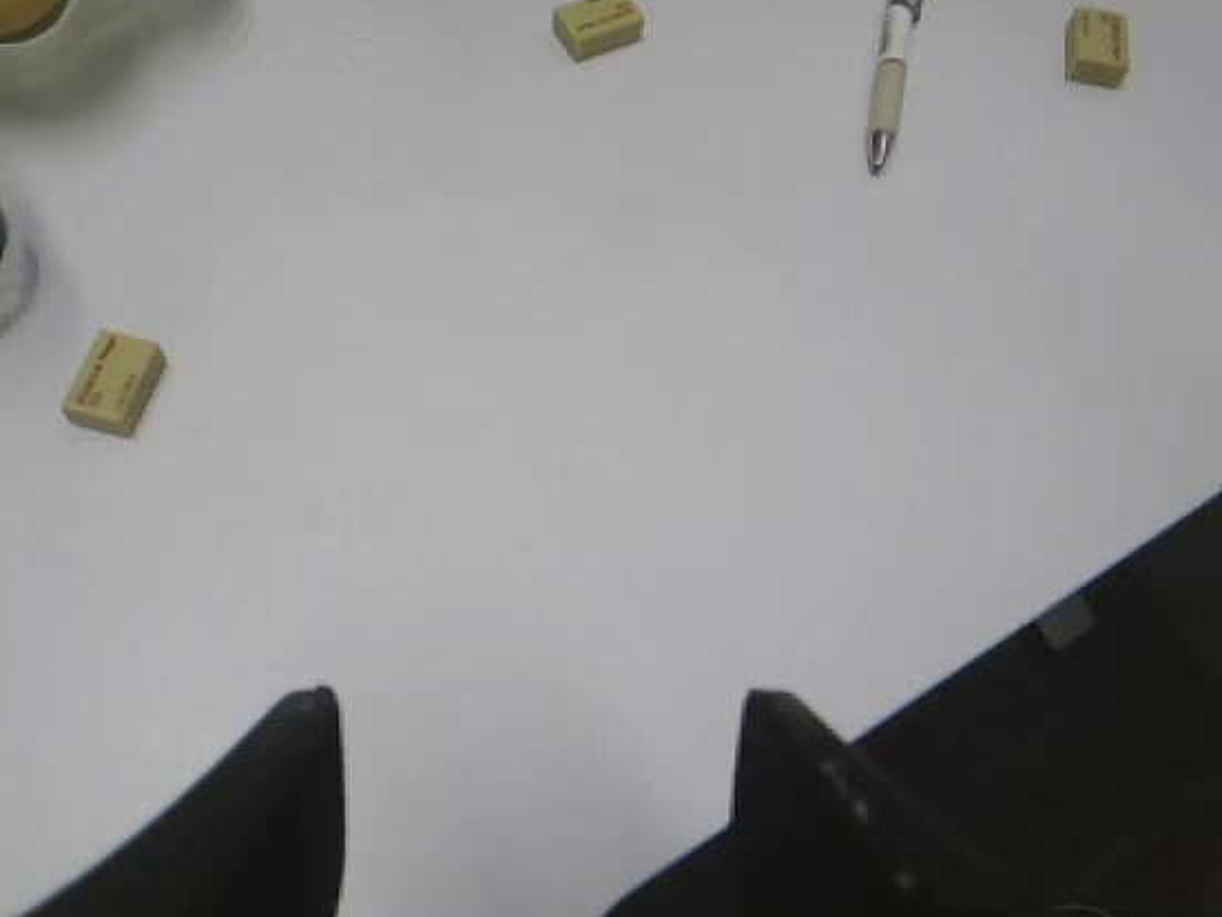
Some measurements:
The eraser @ (118, 384) sits 0.360 m from the camera.
The estimated width of the eraser @ (118, 384) is 0.024 m.
The physical length of the eraser @ (118, 384) comes to roughly 0.034 m.
The actual distance between the pen @ (891, 76) and the eraser @ (118, 384) is close to 0.324 m.
